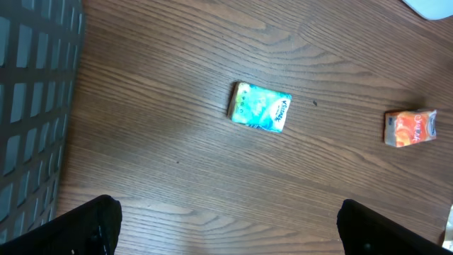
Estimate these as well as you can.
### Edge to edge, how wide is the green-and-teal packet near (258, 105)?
2.0 inches.

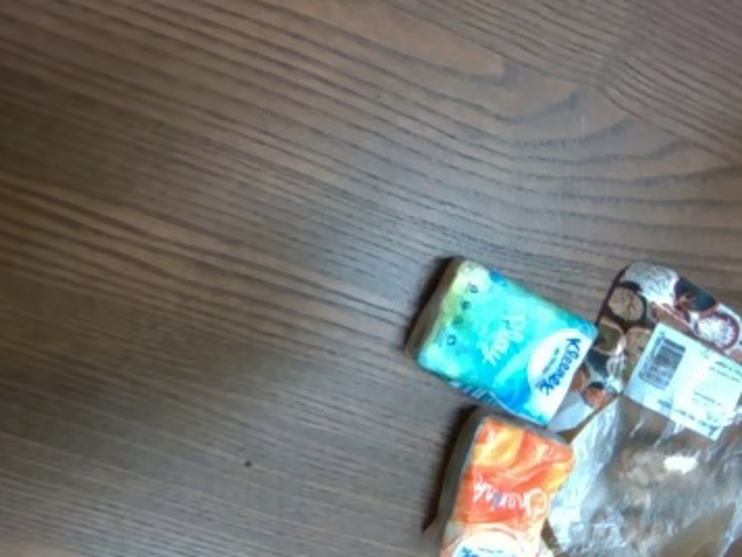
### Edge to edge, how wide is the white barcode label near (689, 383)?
1.9 inches.

